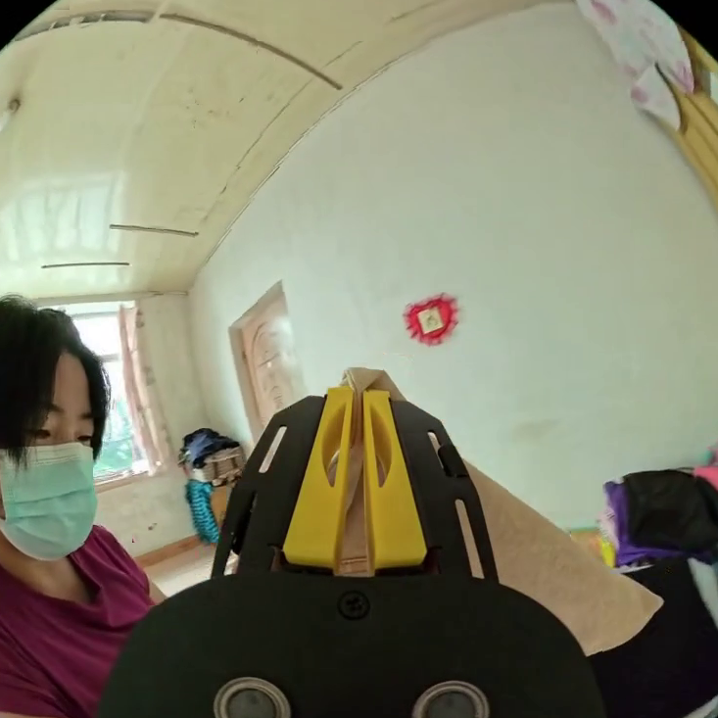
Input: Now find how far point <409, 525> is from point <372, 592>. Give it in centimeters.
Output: Around 2.3 centimeters.
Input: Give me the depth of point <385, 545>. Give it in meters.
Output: Around 0.057 meters.
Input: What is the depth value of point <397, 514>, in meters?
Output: Around 0.064 meters.
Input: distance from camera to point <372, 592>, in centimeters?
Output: Around 4.1 centimeters.
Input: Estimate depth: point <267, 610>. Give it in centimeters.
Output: Around 3.6 centimeters.
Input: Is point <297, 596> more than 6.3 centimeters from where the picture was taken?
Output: No.
